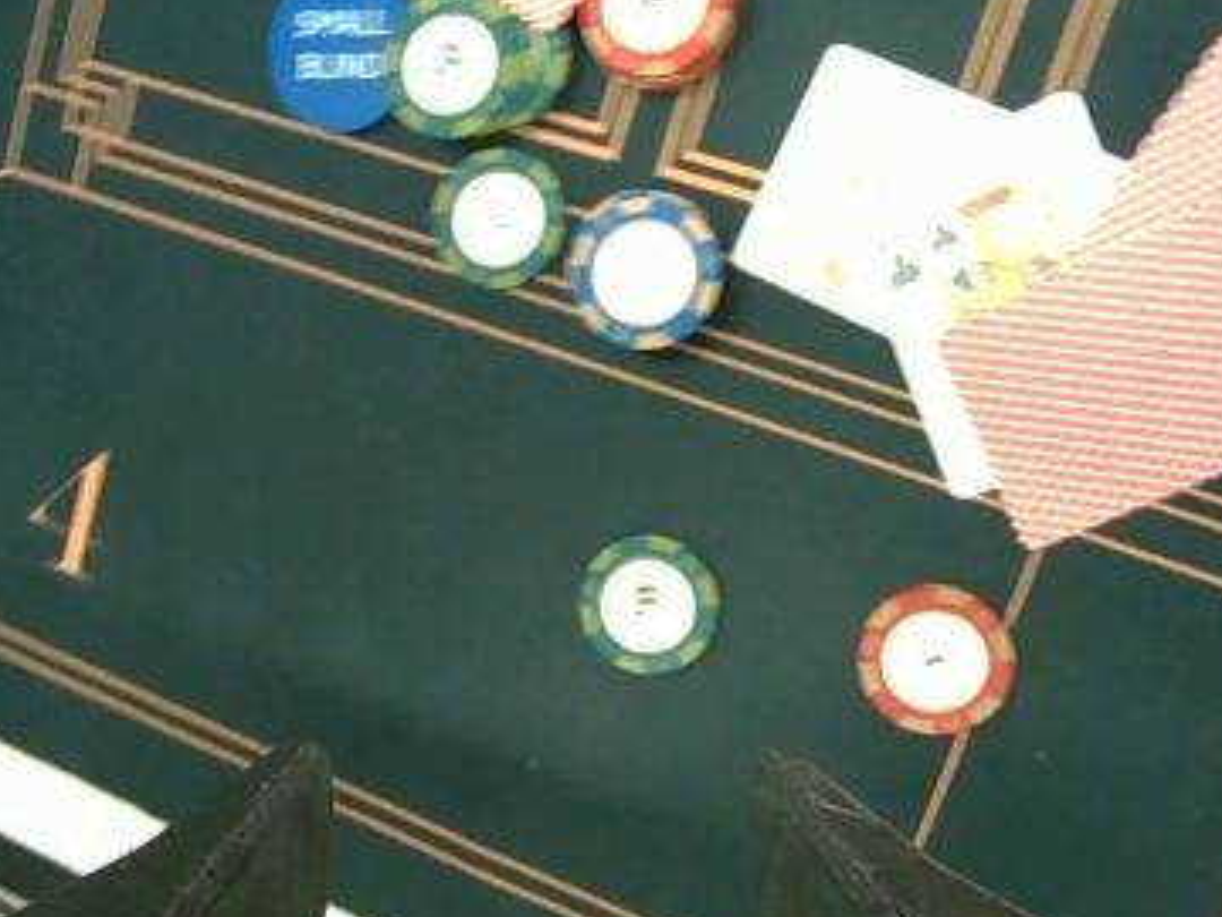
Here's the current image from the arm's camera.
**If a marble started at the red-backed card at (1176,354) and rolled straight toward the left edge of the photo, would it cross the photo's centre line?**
yes

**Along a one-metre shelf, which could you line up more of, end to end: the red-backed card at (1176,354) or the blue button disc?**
the blue button disc

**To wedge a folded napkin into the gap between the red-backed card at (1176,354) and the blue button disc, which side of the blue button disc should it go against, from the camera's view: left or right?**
right

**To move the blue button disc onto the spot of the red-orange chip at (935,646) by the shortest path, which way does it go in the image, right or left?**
right

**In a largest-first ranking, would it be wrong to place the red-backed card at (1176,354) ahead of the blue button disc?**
no

